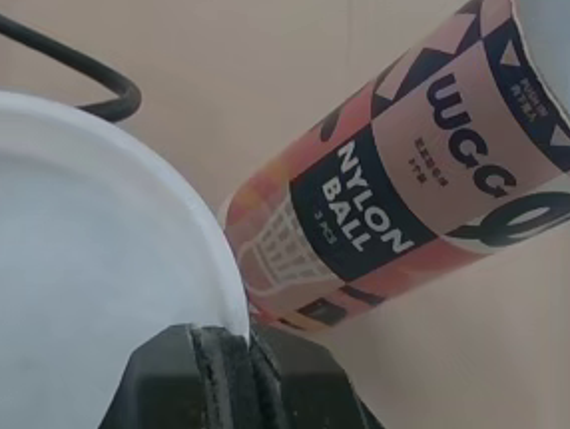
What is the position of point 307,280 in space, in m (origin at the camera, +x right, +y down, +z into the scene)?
(0.007, 0.023, 0.270)

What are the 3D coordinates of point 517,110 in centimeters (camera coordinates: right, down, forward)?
(5.5, -2.5, 20.0)

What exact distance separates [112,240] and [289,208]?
0.159 metres

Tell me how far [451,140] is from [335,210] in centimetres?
4.7

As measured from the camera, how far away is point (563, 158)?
20.0 centimetres

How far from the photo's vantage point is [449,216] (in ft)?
0.740

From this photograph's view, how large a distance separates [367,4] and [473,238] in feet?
0.726

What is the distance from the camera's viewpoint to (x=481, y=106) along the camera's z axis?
0.677 ft

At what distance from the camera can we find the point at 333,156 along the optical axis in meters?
0.248

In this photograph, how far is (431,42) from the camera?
227 mm

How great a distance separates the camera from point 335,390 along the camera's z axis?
7.5 centimetres

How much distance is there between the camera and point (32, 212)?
10.6 centimetres

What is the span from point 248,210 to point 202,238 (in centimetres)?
17.9

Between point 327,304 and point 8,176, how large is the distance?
185 millimetres

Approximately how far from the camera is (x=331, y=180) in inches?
9.77

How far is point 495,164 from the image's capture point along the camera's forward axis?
0.209 meters

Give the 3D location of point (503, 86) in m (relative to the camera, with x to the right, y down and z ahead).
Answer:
(0.052, -0.031, 0.201)
